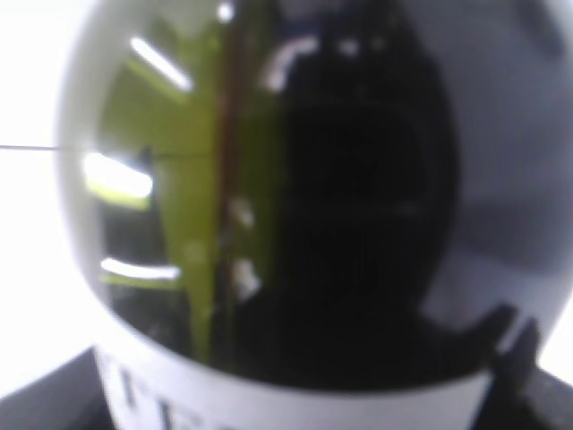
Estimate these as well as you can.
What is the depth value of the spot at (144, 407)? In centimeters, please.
8.8 cm
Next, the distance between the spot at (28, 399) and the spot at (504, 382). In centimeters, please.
7.7 cm
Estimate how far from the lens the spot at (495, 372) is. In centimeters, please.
7.9 cm
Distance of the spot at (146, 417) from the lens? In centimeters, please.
8.9 cm
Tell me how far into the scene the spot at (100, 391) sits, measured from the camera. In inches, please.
2.8 in
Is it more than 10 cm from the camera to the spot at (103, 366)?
nope
